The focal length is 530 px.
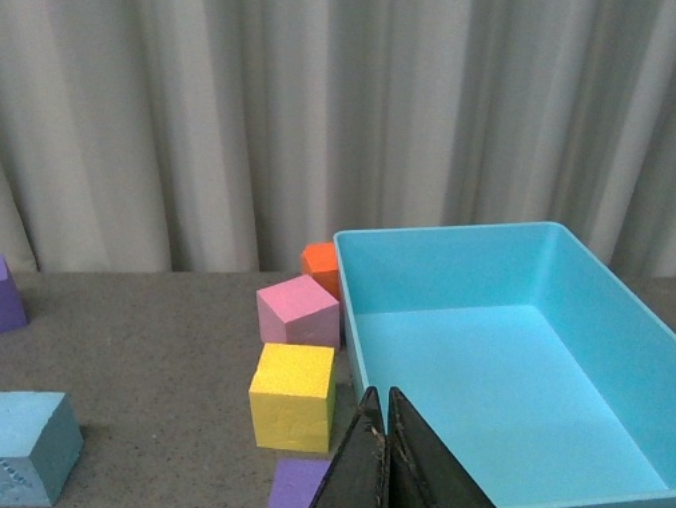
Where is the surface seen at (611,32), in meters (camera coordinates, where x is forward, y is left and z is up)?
(0.590, -0.295, 0.238)

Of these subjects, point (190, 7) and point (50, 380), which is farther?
point (190, 7)

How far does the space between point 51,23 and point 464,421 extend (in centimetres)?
53.6

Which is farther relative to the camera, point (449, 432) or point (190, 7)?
point (190, 7)

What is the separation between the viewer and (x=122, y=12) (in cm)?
54.5

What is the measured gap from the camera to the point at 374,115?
65.2 centimetres

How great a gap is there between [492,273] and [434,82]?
0.708 ft

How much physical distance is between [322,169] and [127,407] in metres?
0.34

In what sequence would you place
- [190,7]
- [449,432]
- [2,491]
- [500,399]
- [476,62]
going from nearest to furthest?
[2,491], [449,432], [500,399], [190,7], [476,62]

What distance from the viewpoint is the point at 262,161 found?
656mm

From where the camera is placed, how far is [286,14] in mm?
572

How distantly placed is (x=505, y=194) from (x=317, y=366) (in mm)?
385

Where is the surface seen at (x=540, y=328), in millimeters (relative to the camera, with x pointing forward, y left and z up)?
(569, -216, -80)

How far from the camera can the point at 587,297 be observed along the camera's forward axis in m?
0.51

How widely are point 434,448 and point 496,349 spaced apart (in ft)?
1.60

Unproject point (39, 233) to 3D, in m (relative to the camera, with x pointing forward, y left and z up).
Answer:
(0.666, 0.380, 0.026)

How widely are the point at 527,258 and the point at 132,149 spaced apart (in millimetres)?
453

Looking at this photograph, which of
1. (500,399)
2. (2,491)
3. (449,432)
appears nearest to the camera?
(2,491)

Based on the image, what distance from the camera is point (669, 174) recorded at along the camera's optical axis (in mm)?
667

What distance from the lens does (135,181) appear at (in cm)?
61.4

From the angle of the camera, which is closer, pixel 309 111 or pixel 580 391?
pixel 580 391

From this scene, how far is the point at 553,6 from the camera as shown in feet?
1.83

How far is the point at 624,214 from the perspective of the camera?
0.66 meters
